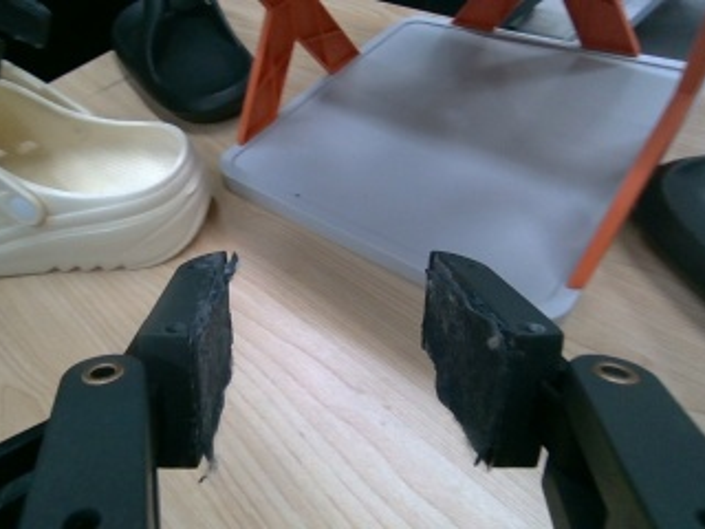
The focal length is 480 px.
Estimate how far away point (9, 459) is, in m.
0.063
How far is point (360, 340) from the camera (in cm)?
24.4
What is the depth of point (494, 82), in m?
0.355
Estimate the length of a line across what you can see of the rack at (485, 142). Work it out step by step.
True span ≈ 25.3 cm
Edges: (221, 158), (659, 158)
Span in pixels = 659 - 221 = 438 px
